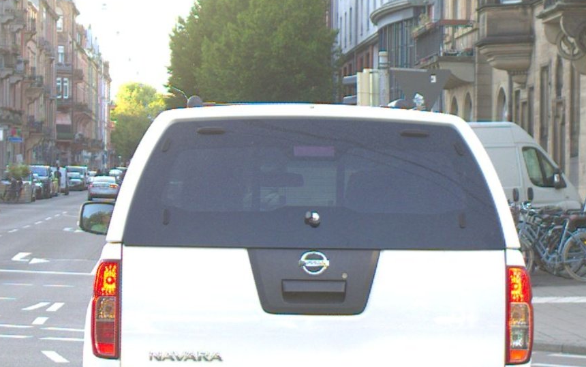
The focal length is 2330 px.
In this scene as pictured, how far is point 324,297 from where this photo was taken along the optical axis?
8.77 metres

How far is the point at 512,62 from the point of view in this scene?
2275 inches

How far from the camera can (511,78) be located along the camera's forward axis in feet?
210

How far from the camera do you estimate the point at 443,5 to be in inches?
3153

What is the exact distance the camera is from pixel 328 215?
8946mm

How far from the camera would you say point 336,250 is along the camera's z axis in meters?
8.80

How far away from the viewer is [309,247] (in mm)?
8794
